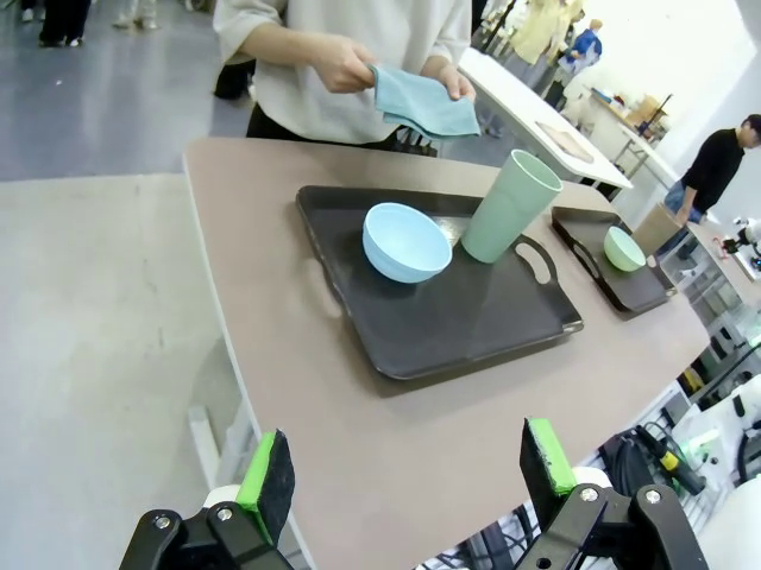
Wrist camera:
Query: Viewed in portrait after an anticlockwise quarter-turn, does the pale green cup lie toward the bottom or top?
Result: top
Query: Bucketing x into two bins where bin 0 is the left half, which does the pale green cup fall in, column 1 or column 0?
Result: column 1
